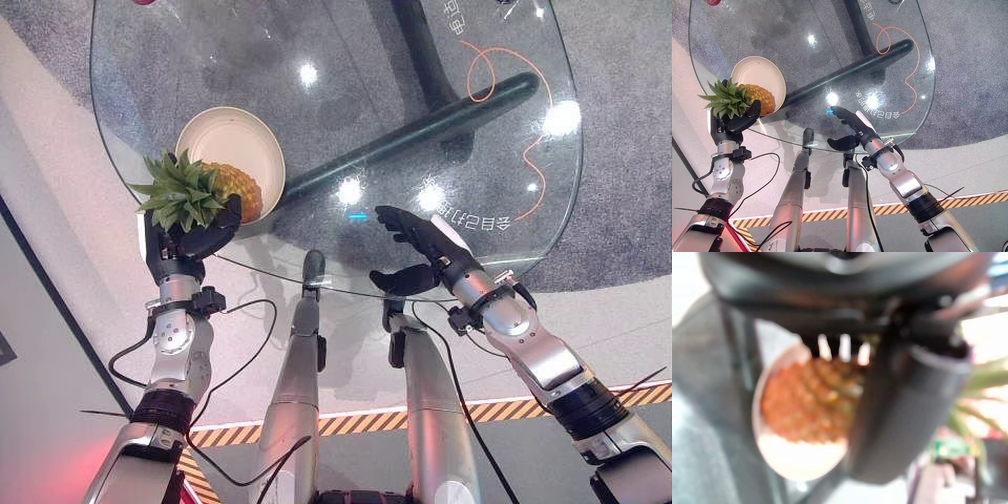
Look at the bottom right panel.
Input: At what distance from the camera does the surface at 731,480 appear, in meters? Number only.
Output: 0.174
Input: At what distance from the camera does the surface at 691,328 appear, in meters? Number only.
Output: 0.168
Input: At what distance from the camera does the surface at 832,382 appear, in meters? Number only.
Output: 0.119
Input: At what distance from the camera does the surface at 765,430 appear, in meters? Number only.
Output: 0.157
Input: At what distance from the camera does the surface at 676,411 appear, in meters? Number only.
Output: 0.152
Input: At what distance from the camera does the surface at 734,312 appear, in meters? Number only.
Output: 0.179
